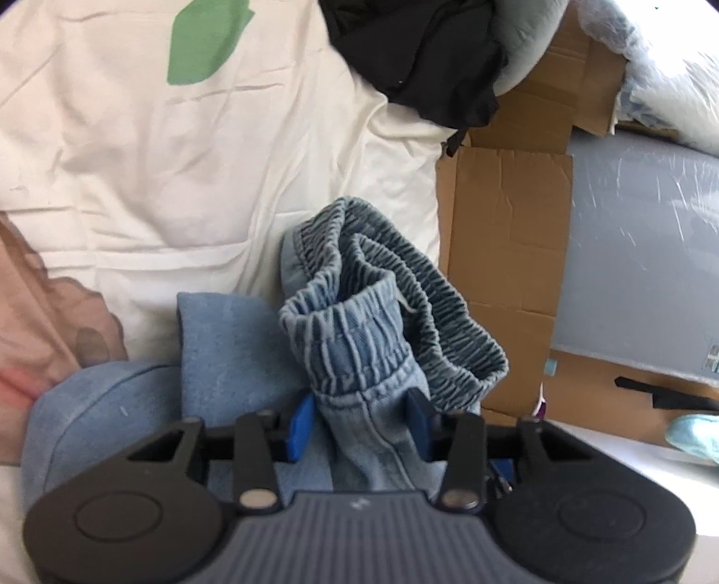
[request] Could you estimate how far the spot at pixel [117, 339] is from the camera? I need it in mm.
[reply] The depth is 163 mm.
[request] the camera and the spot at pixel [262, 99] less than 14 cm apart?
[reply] no
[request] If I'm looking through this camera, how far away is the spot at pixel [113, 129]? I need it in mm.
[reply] Its depth is about 138 mm.
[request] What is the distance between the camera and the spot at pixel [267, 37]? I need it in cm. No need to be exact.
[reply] It's about 19 cm away.
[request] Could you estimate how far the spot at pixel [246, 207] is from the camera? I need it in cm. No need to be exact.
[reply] Looks like 23 cm.
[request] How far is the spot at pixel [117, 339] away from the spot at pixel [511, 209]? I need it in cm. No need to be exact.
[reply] Around 63 cm.
